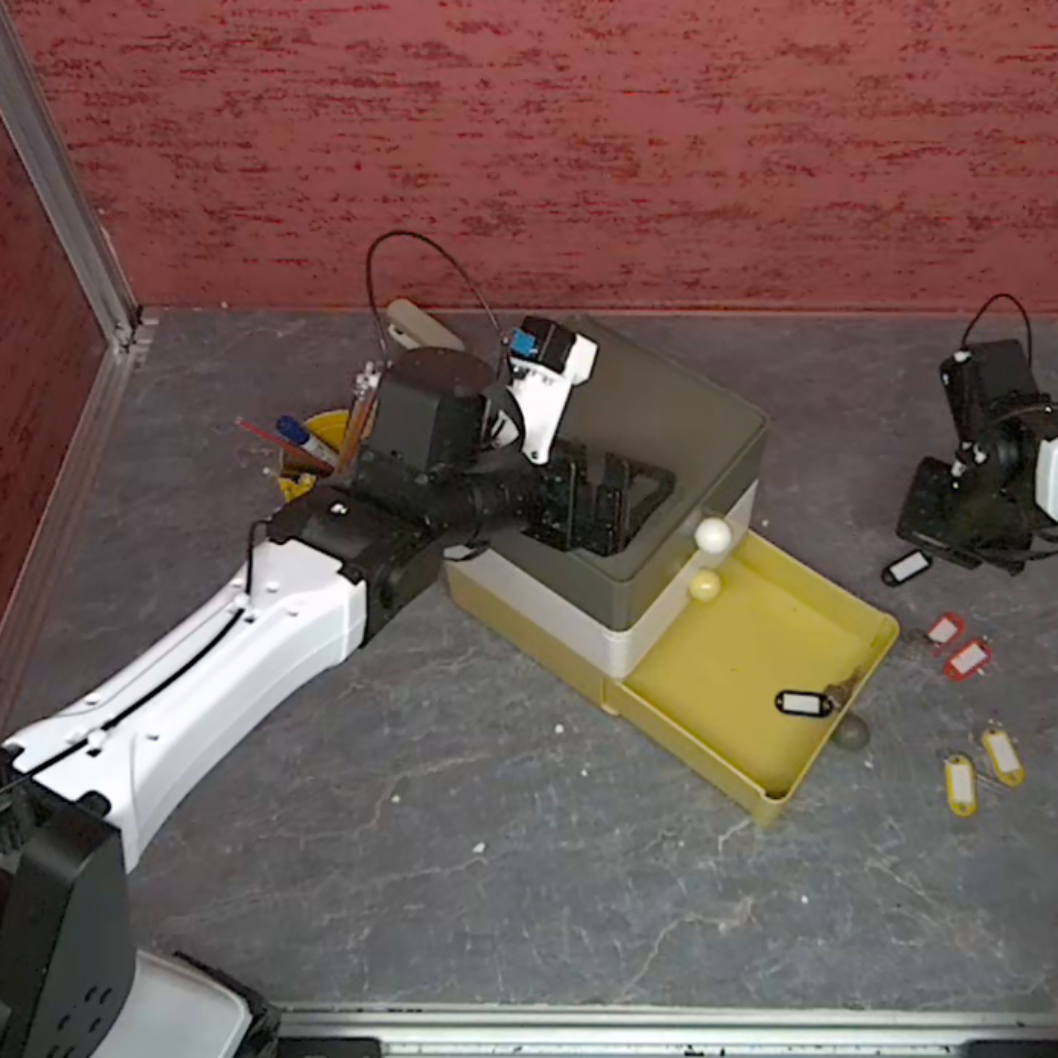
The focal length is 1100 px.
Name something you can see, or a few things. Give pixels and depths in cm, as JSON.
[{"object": "white middle drawer", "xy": [536, 594], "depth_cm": 84.7}, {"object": "olive three-drawer desk organizer", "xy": [591, 617], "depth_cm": 82.8}, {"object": "beige eraser", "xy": [407, 323], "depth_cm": 118.4}]
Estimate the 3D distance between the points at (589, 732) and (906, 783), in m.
0.26
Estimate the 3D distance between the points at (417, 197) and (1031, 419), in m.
0.68
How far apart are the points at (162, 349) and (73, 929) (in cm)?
88.9
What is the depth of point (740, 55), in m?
1.02
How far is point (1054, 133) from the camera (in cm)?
108.3
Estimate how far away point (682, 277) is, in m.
1.23
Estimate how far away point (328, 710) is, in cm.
94.0
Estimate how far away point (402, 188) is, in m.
1.14
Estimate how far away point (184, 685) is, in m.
0.50
